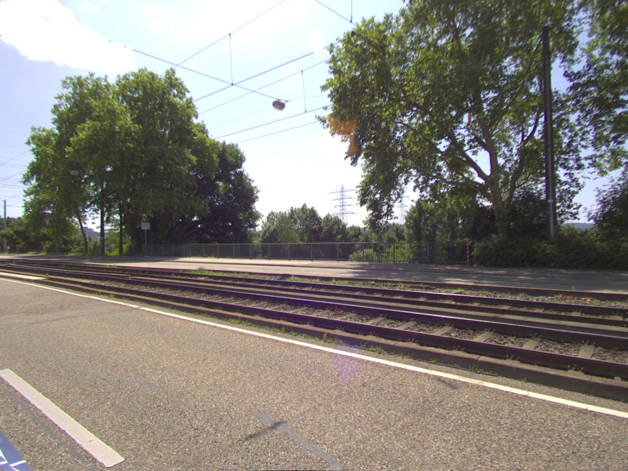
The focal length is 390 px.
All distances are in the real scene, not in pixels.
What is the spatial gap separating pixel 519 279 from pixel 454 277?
2369mm

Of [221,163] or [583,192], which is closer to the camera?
[583,192]

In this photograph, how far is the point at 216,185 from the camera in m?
51.7

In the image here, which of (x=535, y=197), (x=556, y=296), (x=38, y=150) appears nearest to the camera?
(x=556, y=296)

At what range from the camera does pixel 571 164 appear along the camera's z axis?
933 inches

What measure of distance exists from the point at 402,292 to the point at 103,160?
32.3m

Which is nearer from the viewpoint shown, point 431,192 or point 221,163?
point 431,192

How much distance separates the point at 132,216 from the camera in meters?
50.5

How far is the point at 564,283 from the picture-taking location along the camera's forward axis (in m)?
13.9

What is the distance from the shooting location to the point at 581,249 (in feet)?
58.5

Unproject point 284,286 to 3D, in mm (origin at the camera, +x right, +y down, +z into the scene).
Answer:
(-1039, 1765, 13818)

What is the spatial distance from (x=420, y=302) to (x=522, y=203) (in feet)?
43.7

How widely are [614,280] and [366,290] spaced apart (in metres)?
8.90

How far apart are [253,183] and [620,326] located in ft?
165

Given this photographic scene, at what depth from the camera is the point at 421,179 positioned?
97.7ft

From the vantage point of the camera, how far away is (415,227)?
74.8m

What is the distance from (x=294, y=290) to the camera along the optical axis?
13.4m

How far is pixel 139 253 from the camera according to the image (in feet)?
145

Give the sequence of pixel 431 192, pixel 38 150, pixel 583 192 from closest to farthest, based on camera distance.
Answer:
pixel 583 192 → pixel 431 192 → pixel 38 150

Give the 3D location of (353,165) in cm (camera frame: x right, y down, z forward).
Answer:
(226, -396, 2273)

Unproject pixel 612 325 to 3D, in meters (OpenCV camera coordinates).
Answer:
(5.14, 1.51, 7.00)

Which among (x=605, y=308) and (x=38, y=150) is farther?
(x=38, y=150)

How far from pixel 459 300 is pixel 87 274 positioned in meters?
19.6
